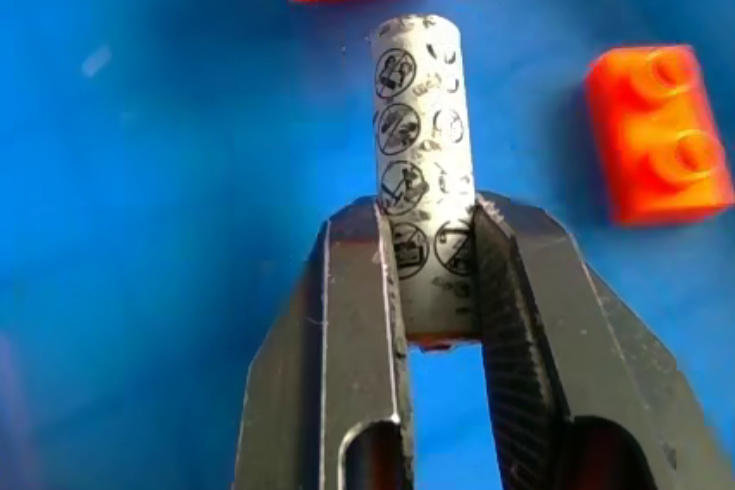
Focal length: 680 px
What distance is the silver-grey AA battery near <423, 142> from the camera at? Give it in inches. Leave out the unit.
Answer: 3.9
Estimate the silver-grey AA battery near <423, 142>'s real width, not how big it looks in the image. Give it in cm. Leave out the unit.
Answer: 1.3
